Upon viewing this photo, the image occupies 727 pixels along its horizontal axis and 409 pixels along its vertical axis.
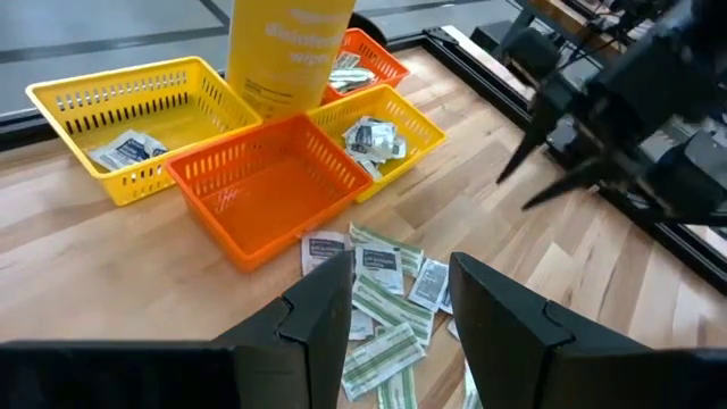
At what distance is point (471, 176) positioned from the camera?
533 mm

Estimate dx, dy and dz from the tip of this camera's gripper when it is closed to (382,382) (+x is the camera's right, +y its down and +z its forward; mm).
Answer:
(4, 127, 197)

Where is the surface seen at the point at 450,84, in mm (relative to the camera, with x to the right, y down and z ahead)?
(158, -229, 684)

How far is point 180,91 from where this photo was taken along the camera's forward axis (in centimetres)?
39.0

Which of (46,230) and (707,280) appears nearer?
(46,230)

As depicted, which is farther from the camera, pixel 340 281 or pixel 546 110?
pixel 546 110

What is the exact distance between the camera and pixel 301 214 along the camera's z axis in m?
0.377

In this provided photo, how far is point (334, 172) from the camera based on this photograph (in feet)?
1.268

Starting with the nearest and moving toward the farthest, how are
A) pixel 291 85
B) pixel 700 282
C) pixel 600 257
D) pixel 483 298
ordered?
pixel 483 298, pixel 291 85, pixel 600 257, pixel 700 282

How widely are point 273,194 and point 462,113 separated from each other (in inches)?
15.59

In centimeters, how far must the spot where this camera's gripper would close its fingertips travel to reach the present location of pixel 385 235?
29.7

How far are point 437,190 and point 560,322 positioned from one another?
427 millimetres

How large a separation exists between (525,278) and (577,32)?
4.566 feet

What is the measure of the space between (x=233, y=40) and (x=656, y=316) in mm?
616

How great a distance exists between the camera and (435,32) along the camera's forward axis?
750 millimetres

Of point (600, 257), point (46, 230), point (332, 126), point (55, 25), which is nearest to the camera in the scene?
point (46, 230)

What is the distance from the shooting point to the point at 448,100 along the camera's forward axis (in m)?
0.644

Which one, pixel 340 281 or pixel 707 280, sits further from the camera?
pixel 707 280

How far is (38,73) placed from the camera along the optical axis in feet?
4.621

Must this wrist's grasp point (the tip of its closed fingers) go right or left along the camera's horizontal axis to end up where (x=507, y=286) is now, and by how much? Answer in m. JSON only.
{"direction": "right", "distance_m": 0.021}

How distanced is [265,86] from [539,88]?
0.244m

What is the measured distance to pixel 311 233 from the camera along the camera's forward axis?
37.1 centimetres

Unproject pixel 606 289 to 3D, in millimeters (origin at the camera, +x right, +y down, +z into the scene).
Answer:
(321, 109, 488)

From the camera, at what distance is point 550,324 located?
0.208 ft

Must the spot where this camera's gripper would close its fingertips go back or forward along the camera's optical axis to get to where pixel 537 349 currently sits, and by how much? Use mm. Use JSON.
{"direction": "back", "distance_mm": 50}

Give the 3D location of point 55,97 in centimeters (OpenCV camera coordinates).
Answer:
(-26.1, -9.3, 30.6)

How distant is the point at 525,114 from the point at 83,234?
67.7 cm
